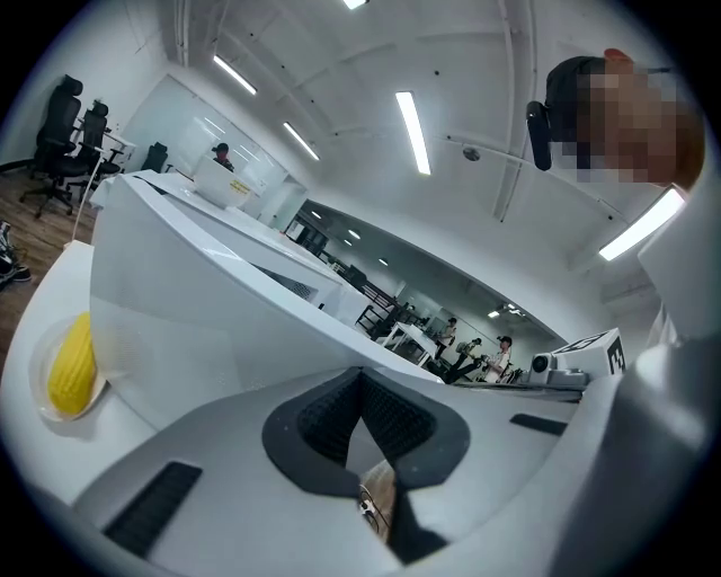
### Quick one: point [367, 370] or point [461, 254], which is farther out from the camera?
point [461, 254]

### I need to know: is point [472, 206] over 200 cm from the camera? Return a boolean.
True

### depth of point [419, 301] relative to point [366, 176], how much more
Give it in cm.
61

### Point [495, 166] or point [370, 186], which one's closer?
point [495, 166]

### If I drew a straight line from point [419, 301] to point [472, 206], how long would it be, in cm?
275

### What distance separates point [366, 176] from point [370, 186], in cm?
37

